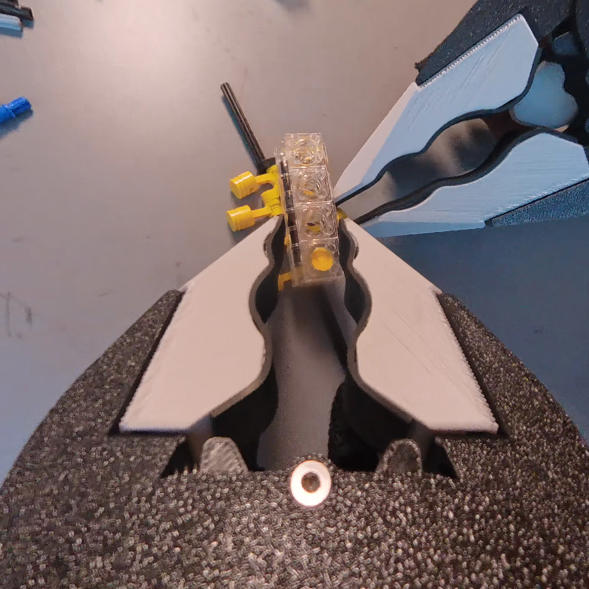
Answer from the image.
How far are pixel 361,210 and pixel 61,75 from each other in m? Use a full sentence.
Answer:
Measured in 3D, the distance from pixel 361,210 to pixel 61,75 is 0.148 m.
Please determine how far apart pixel 159,229 and pixel 559,452 are. Measure in m. Use a full sentence.
Answer:
The distance separating pixel 159,229 and pixel 559,452 is roughly 0.149 m.
If I'm looking through this camera, how far away is pixel 397,241 in m? Use a full sentence.
Answer:
The depth of pixel 397,241 is 0.184 m.
